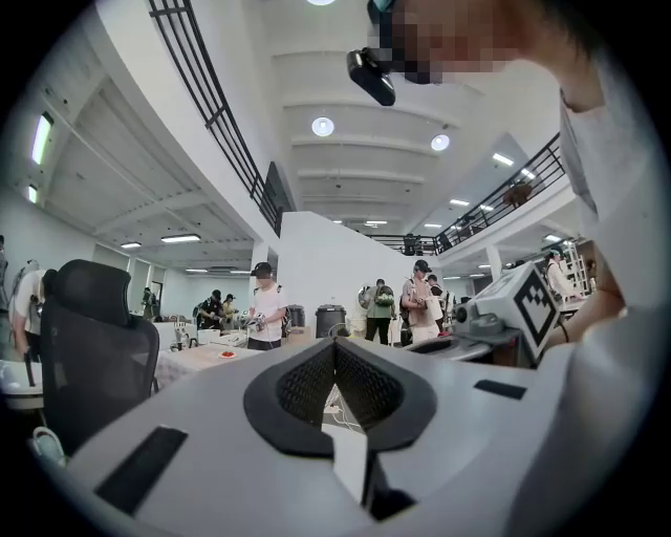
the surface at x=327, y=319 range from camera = 3.0 meters
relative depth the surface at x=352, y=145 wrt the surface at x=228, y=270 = -0.8 meters
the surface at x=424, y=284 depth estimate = 2.3 meters
